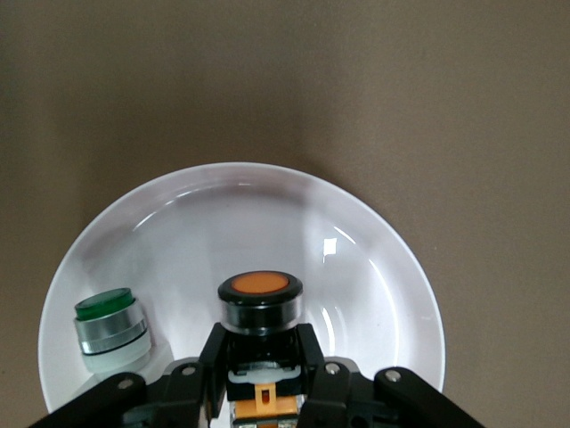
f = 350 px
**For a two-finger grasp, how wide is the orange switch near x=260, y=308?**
approx. 3.0 cm

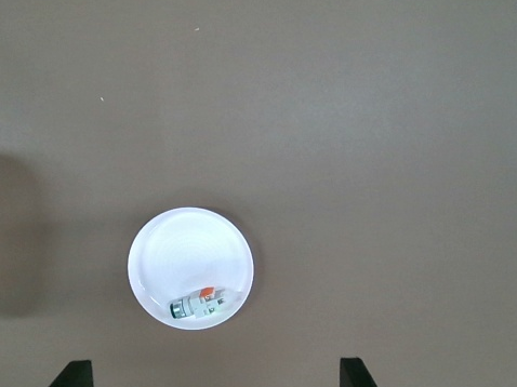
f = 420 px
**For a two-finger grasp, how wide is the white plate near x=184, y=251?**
approx. 18.5 cm

